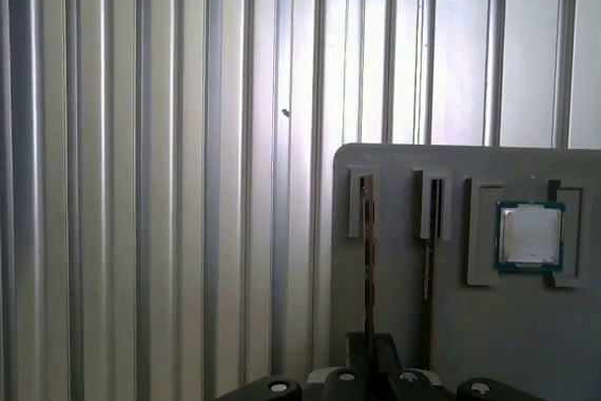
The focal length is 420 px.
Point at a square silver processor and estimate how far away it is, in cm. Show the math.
Position in the image: (530, 227)
Edges: (528, 265), (531, 204)
Size in pixels = √((531 - 528)² + (265 - 204)²) = 61 px
Physical size ≈ 3.3 cm
Depth = focal length · physical size / size in pixels = 420 · 3.3 / 61 = 22.7 cm
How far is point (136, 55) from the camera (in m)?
0.233
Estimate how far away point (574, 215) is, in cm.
22.1
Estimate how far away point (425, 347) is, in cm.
23.4
